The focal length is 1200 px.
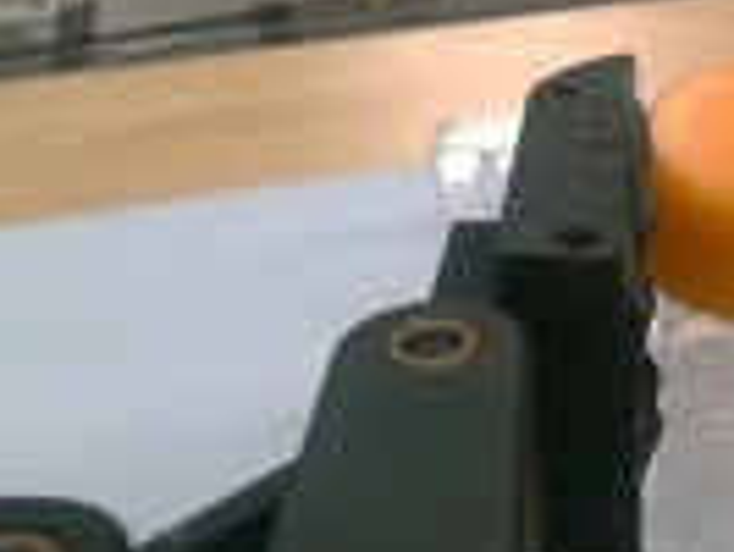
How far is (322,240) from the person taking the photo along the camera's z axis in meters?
0.341

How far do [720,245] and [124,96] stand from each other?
14.04 inches

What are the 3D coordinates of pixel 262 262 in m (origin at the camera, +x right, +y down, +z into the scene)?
(-0.026, -0.004, 0.336)

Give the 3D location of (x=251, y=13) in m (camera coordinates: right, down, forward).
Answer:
(-0.150, -0.354, 1.654)

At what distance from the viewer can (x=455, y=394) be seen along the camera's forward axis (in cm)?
6.9

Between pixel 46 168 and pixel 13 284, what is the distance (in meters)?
0.075

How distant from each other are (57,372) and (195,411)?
0.121 ft

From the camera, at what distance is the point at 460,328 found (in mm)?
74

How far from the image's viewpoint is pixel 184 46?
5.287ft

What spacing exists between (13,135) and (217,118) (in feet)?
0.209

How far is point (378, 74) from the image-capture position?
1.405ft

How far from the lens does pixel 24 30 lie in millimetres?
1634

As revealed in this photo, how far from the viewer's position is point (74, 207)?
387 millimetres

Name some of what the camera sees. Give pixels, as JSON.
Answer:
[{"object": "upright clear tube", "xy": [720, 549]}]

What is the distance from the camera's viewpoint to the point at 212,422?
29.9 cm
